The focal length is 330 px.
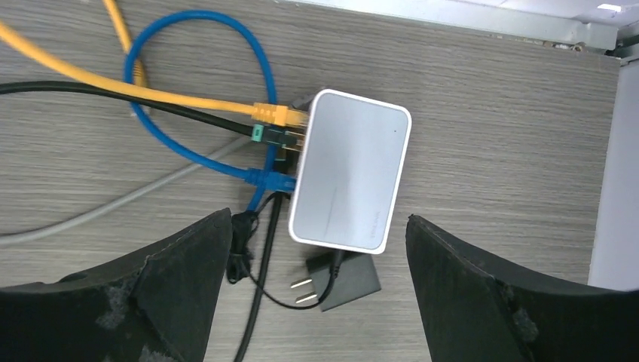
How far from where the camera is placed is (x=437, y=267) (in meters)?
0.107

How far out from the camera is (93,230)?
24.0 cm

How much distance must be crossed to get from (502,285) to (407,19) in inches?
9.88

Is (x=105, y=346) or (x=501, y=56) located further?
(x=501, y=56)

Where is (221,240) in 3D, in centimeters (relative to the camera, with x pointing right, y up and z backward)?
(-4.2, -2.4, -13.7)

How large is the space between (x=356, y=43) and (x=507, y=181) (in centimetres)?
17.6

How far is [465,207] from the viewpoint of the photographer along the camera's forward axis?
279 millimetres

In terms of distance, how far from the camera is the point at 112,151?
0.238 meters

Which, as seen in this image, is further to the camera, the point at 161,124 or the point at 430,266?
the point at 161,124

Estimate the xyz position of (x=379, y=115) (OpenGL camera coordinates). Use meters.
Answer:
(0.039, 0.045, -0.222)

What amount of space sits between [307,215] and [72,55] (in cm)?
20.3

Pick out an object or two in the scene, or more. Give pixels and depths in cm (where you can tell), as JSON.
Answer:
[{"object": "blue cable", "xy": [265, 65]}, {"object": "yellow cable", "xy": [188, 102]}, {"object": "switch", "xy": [350, 170], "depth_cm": 22.1}]

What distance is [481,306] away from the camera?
78 mm

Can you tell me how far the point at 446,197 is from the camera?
276 mm

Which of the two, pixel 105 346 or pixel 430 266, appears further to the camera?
pixel 430 266

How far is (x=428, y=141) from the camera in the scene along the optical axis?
27.1 cm

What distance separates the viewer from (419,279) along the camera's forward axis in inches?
4.98

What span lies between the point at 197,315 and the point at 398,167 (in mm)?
161
